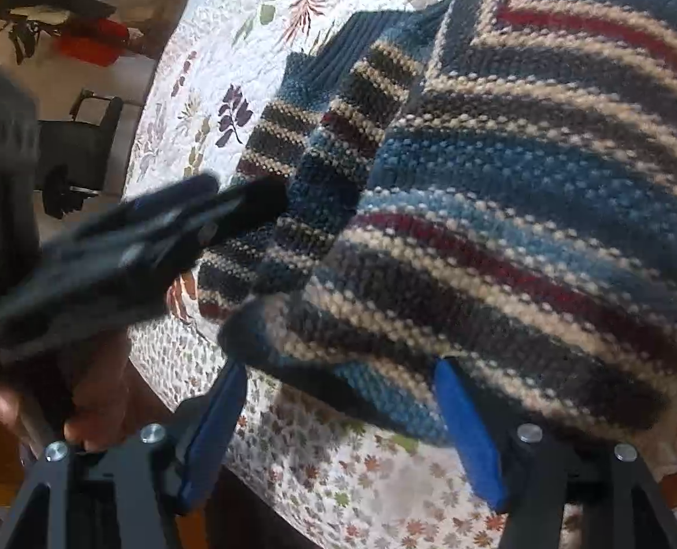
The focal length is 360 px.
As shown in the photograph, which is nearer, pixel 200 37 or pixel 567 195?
pixel 567 195

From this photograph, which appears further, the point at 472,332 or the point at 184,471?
the point at 472,332

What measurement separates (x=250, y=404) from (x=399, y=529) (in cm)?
17.3

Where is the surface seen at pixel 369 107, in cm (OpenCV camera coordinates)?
(1.6, -8.8, 17.3)

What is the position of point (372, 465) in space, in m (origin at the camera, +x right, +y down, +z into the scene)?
(0.023, 0.131, 0.218)

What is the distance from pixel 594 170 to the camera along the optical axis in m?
0.081

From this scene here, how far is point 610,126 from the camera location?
75 mm

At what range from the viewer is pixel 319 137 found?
7.01 inches

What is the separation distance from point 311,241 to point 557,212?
0.123m

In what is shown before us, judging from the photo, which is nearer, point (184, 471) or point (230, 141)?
point (184, 471)

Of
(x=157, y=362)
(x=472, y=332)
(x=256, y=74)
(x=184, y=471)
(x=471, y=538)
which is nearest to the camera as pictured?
(x=184, y=471)

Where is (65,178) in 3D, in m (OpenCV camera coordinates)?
(-1.362, -0.483, 1.340)

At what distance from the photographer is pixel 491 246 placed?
106 mm

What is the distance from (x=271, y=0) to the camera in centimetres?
36.0

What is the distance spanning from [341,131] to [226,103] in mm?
270

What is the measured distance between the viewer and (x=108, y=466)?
6.5 cm

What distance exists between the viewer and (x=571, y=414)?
84 mm

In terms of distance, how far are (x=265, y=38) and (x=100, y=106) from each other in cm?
175.3

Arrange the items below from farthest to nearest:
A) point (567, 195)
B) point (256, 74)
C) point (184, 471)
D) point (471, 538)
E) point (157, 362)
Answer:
1. point (157, 362)
2. point (256, 74)
3. point (471, 538)
4. point (567, 195)
5. point (184, 471)

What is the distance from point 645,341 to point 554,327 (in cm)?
3.0

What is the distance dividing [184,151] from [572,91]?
18.44 inches

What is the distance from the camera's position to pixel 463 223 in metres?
0.111

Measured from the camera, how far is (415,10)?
0.649 ft
